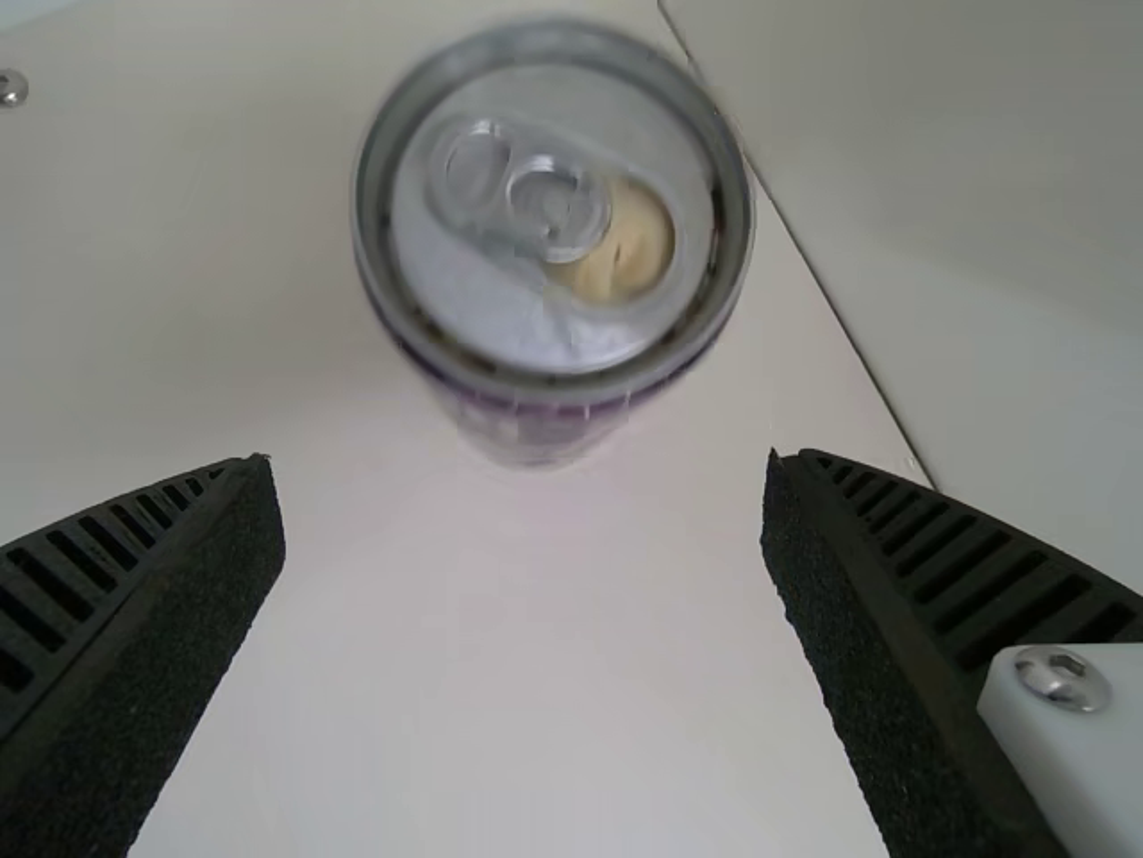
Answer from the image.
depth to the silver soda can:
24.7 cm
